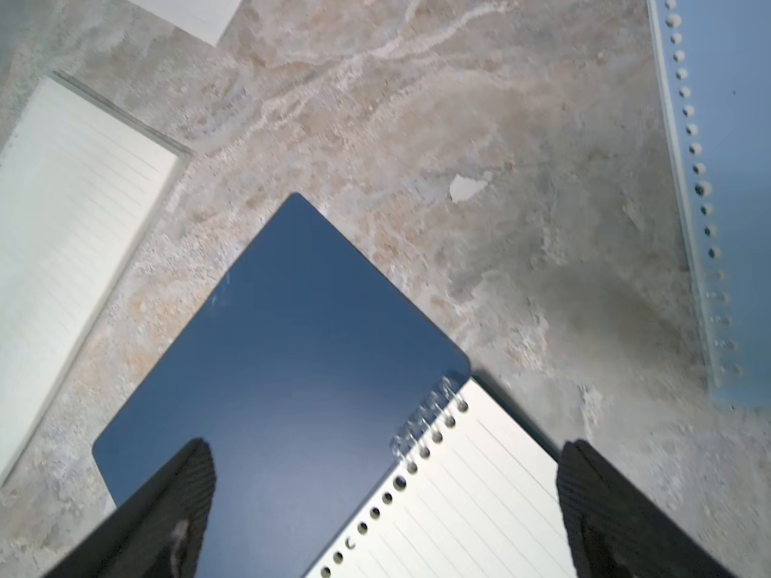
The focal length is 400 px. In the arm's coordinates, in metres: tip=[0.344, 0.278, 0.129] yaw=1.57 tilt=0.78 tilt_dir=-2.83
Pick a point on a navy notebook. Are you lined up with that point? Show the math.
Navy notebook: at (294, 375)
Where the gripper would land, going straight down: (443, 405)
Offset right in the picture ~ -0.085 m
Offset up in the picture ~ 0.012 m
Picture right, in the arm's axes = (cos(yaw), sin(yaw)) = (cos(1.57), sin(1.57)) = (0.001, 1.000)
Picture up, in the arm's axes = (-sin(yaw), cos(yaw)) = (-1.000, 0.001)
Move = offset right * picture right + offset up * picture up = -0.085 * (0.001, 1.000) + 0.012 * (-1.000, 0.001) = (-0.012, -0.085) m
Goal = tip + move = (0.344, 0.278) + (-0.012, -0.085) = (0.332, 0.193) m
Distance to move = sqrt((-0.012)**2 + (-0.085)**2) = 0.086 m
Lined up (within 0.02 m)? 0.086 >= 0.02, so no
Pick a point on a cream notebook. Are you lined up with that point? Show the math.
Cream notebook: at (20, 280)
Where the gripper would land, going straight down: (443, 405)
Offset right in the picture ~ -0.326 m
Offset up in the picture ~ 0.072 m
Picture right, in the arm's axes = (cos(yaw), sin(yaw)) = (cos(1.57), sin(1.57)) = (0.001, 1.000)
Picture up, in the arm's axes = (-sin(yaw), cos(yaw)) = (-1.000, 0.001)
Move = offset right * picture right + offset up * picture up = -0.326 * (0.001, 1.000) + 0.072 * (-1.000, 0.001) = (-0.072, -0.326) m
Goal = tip + move = (0.344, 0.278) + (-0.072, -0.326) = (0.272, -0.048) m
Distance to move = sqrt((-0.072)**2 + (-0.326)**2) = 0.334 m
Lined up (within 0.02 m)? 0.334 >= 0.02, so no
